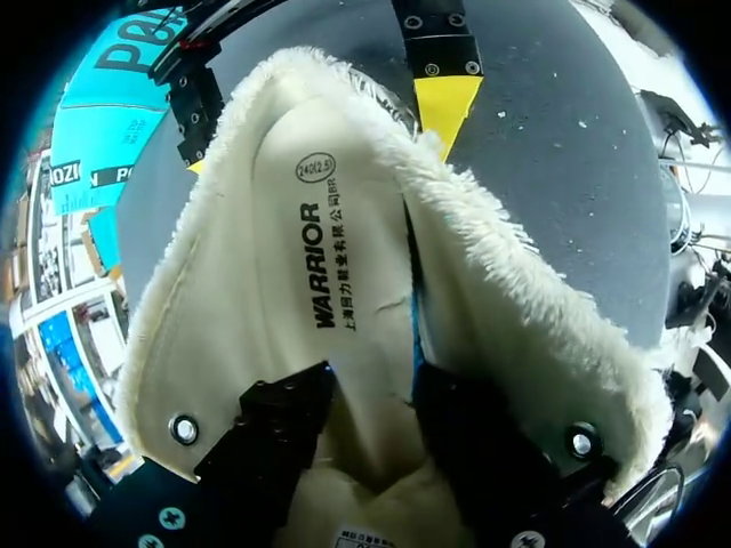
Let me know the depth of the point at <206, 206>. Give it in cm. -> 6.5 cm
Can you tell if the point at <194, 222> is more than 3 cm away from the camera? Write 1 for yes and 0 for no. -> 1
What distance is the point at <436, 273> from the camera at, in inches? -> 3.0 in
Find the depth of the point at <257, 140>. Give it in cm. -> 7.8 cm
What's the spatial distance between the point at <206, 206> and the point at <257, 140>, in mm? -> 35 mm
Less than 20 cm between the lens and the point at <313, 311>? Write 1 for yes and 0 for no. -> 1
